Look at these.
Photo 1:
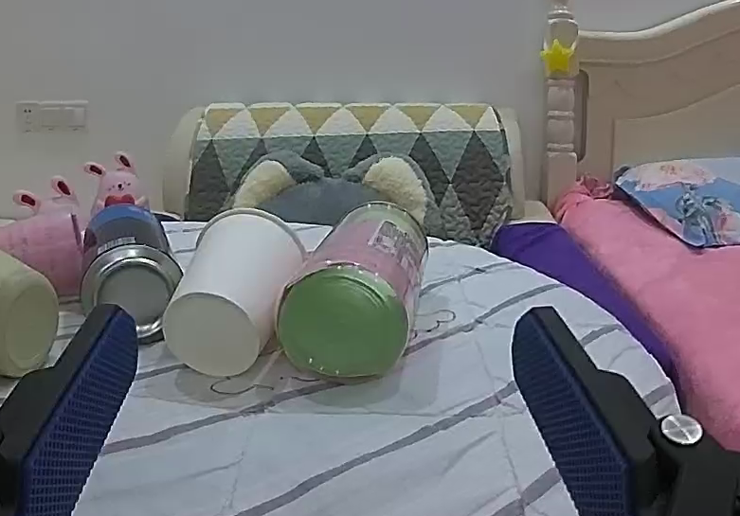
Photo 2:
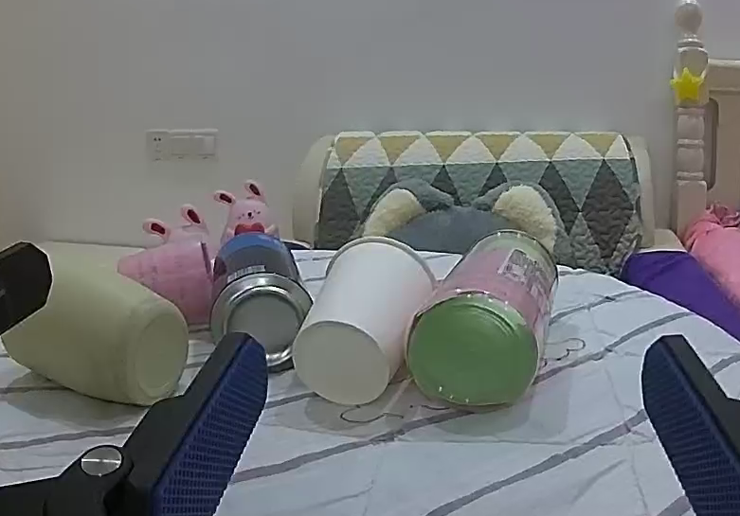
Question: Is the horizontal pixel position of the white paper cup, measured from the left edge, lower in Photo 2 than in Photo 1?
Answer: No

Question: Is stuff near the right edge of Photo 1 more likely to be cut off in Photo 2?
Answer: Yes

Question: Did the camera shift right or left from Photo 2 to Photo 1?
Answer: Right

